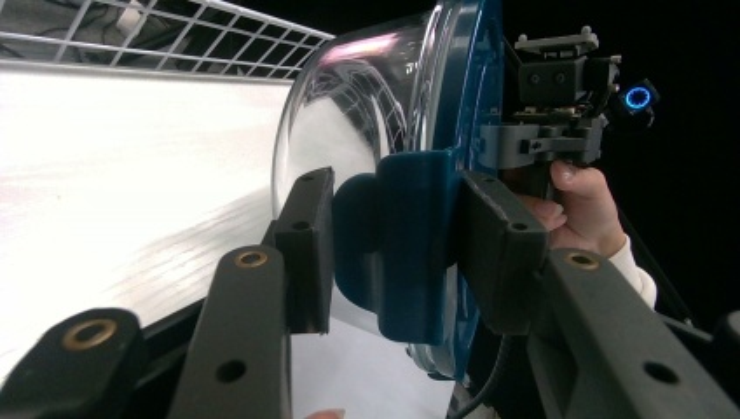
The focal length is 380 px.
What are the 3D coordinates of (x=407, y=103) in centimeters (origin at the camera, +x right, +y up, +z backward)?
(1.1, 3.2, -11.6)

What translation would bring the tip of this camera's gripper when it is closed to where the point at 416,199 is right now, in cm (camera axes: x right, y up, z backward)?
(0.7, -0.2, 1.0)

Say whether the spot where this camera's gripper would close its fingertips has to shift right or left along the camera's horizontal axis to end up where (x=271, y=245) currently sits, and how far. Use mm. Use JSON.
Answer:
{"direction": "left", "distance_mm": 26}

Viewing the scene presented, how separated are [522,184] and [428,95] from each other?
0.21 metres

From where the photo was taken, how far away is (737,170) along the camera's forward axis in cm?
101.6

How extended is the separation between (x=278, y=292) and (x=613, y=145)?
127.7 cm

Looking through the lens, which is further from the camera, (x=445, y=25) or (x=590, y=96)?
(x=590, y=96)

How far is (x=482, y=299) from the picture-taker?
8.8cm

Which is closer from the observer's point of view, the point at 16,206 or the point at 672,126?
the point at 16,206

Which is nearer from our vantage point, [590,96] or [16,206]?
[16,206]

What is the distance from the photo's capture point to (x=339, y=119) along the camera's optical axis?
140 millimetres

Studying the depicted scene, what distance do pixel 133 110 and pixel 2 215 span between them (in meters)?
0.08

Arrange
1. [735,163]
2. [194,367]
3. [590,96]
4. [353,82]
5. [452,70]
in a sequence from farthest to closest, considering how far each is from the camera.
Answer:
[735,163]
[590,96]
[353,82]
[452,70]
[194,367]

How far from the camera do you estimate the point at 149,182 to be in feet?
0.56

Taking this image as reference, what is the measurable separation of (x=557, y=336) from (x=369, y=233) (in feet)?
0.19

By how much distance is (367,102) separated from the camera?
13.0 cm

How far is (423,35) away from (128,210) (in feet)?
0.44

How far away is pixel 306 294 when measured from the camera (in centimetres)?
8.2

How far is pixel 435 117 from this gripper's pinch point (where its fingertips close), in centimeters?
2.6

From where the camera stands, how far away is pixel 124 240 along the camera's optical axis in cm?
15.0

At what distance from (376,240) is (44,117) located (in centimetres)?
14.5

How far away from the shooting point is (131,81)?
19.3 centimetres

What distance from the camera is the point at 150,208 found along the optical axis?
16.5cm

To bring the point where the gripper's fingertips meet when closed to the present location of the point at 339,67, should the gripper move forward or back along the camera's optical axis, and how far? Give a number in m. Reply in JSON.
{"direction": "forward", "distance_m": 0.034}

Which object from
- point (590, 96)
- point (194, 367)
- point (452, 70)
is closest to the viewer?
point (194, 367)

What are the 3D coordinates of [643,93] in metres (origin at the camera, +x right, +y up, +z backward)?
(0.733, 0.313, -1.009)

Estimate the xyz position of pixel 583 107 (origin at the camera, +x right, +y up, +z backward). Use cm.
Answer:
(15.5, 7.4, -27.3)
